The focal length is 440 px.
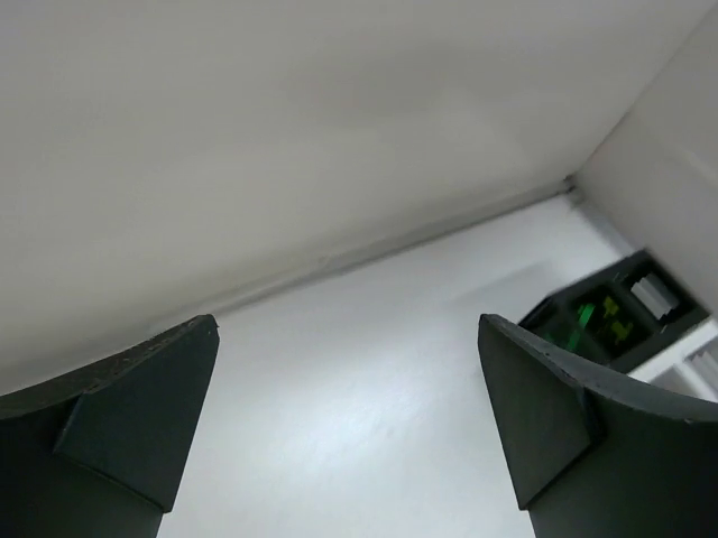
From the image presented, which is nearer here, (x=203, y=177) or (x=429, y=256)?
(x=203, y=177)

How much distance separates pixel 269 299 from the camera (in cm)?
55.8

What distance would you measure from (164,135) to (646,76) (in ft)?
2.315

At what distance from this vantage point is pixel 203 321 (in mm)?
142

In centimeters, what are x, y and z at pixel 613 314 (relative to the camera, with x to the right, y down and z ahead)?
(29.7, 4.6, 51.5)

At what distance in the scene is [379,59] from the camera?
38.4 centimetres

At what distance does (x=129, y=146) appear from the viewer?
328 millimetres

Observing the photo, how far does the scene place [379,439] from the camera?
0.488 meters

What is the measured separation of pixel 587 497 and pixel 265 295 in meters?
0.511

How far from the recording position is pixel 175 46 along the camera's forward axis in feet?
0.944

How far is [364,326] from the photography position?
562 mm

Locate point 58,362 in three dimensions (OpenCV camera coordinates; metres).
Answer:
(-0.327, 0.094, 0.468)

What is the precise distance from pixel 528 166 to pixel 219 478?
0.630 metres

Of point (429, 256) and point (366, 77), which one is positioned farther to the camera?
point (429, 256)

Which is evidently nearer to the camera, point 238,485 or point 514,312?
point 238,485

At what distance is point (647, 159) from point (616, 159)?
0.174 ft

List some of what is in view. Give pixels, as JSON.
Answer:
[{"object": "black bin", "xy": [662, 326]}]

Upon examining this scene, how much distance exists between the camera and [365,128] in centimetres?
44.5
